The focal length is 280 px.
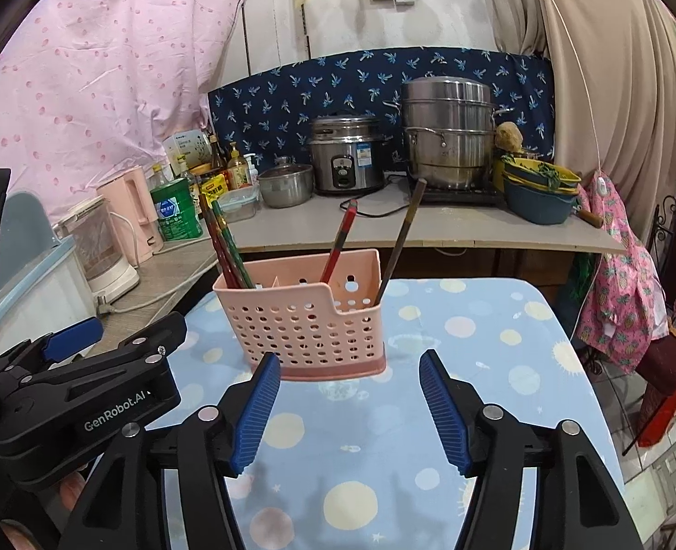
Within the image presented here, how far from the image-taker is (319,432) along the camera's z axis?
0.928 ft

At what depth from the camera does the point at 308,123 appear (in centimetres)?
103.3

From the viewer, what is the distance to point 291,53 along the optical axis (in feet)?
3.083

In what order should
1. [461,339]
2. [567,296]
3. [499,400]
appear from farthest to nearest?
[567,296] > [461,339] > [499,400]

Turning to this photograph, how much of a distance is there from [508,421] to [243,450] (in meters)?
0.074

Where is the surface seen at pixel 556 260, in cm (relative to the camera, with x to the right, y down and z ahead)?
(62.6, -4.9, 63.7)

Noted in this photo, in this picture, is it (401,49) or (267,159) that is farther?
(267,159)

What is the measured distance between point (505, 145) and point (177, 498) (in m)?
1.103

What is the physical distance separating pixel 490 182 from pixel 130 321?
3.223 feet

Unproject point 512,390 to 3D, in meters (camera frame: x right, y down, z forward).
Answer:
(0.212, 0.140, 0.277)

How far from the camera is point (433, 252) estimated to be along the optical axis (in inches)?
27.37

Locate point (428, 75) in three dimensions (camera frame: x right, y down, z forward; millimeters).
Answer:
(327, -752, 826)

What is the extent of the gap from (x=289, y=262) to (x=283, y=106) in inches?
37.84

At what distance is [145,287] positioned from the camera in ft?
1.658

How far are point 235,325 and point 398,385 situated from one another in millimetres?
212

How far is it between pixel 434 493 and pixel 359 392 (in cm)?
15.4

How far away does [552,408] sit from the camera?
0.236 m

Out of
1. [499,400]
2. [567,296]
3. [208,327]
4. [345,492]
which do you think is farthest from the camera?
[567,296]

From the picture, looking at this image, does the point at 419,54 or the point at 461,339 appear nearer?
the point at 461,339

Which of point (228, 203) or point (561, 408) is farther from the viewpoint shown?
point (228, 203)

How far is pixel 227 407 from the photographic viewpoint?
73mm

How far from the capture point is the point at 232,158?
0.984 metres

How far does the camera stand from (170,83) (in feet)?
2.452
